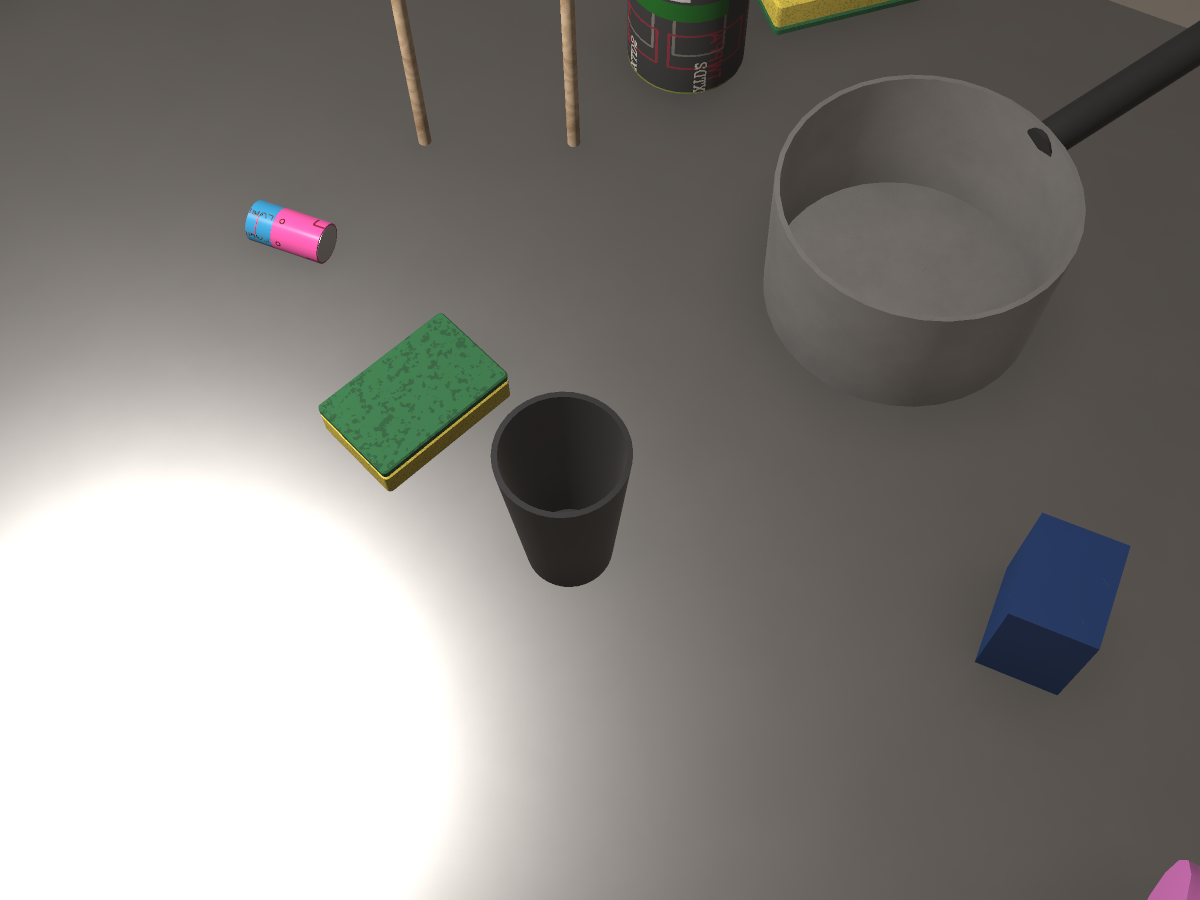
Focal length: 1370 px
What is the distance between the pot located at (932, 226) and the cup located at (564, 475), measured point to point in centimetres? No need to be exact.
30
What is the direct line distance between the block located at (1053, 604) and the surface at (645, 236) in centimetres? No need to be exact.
34
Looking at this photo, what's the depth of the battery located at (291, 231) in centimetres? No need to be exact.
84
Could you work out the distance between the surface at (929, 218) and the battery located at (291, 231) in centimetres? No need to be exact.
40
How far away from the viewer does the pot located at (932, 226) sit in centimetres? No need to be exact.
86
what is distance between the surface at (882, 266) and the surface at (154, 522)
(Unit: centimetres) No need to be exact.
46
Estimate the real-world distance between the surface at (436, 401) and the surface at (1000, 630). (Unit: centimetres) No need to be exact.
33
